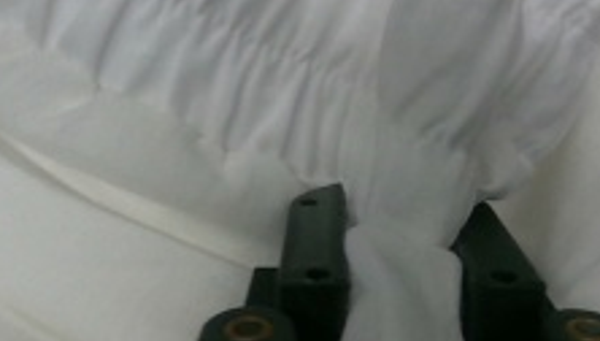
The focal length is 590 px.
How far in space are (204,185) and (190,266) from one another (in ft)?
0.067

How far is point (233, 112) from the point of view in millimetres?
148

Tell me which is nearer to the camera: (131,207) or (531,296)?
(531,296)

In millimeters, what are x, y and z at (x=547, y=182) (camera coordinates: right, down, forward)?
(56, 3, 130)

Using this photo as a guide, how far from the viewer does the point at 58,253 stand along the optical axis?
12.8 centimetres

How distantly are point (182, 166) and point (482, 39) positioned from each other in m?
0.077

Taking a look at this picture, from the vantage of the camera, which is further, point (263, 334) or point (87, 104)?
point (87, 104)

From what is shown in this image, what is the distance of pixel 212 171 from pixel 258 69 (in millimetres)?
28

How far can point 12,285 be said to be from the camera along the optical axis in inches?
4.92

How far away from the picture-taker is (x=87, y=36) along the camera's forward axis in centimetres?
15.3

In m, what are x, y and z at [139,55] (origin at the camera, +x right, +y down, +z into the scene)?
(-0.041, -0.029, 0.153)

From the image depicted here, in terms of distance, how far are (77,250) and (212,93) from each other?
5.0cm

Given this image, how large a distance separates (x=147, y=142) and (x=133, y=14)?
0.034m

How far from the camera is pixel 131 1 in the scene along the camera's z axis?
0.152 meters

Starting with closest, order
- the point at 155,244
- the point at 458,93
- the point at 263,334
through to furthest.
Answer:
the point at 263,334, the point at 458,93, the point at 155,244

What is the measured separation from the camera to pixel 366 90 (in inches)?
5.24

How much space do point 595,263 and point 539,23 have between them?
54 millimetres

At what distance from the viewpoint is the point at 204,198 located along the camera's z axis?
0.140 metres

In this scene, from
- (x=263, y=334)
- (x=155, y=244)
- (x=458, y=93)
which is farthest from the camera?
(x=155, y=244)

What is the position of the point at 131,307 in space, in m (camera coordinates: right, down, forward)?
(-0.035, 0.028, 0.121)

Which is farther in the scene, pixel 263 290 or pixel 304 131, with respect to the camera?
pixel 304 131

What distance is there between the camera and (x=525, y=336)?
0.251 ft

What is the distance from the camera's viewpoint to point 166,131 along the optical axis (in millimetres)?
148
